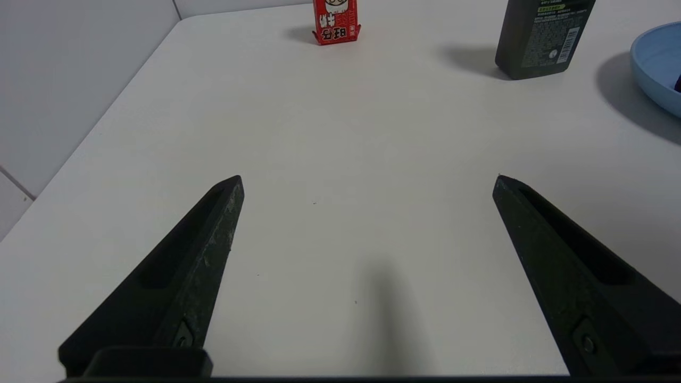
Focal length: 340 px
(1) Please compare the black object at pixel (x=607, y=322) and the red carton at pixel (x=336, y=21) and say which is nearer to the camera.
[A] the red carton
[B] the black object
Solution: B
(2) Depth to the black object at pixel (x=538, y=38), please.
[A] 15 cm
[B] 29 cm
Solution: B
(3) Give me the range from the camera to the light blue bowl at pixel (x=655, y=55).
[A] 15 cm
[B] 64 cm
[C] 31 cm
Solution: C
